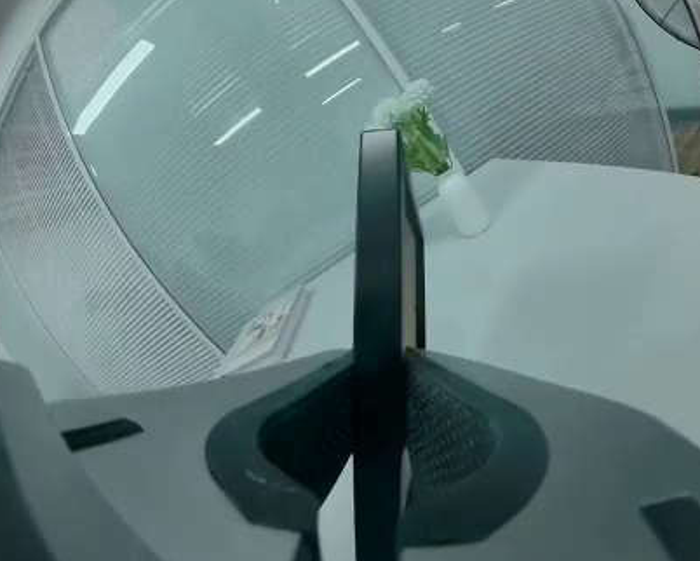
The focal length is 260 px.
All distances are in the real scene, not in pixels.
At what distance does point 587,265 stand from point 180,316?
117.9 cm

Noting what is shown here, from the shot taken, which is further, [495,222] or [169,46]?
[169,46]

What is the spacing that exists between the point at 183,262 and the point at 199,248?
90mm

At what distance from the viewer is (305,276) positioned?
884 millimetres

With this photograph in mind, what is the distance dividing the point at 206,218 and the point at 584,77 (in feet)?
4.688

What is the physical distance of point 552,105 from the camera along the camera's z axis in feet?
1.955

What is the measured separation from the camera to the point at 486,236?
0.404 m

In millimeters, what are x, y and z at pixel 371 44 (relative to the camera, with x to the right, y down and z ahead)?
(45, -662, 554)

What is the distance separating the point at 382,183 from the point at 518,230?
352mm

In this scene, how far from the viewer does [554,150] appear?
665 millimetres

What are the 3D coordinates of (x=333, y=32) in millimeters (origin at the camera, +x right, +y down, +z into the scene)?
(-70, -694, 541)

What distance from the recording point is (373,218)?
0.106 m

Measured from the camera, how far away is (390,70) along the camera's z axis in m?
0.581

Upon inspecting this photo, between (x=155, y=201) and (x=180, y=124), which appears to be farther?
(x=155, y=201)

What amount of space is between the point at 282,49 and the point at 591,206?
844 mm

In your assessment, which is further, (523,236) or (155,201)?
(155,201)

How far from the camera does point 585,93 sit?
559 mm

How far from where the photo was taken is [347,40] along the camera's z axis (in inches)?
21.74

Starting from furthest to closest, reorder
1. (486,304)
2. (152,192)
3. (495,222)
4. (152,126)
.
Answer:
(152,192) → (152,126) → (495,222) → (486,304)

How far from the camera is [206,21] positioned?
1.711 ft

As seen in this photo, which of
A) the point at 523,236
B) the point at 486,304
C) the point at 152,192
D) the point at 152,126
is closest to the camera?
the point at 486,304

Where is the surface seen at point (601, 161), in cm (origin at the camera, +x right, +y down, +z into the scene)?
(96.2, -40.6, 66.6)

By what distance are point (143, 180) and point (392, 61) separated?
35.28 inches
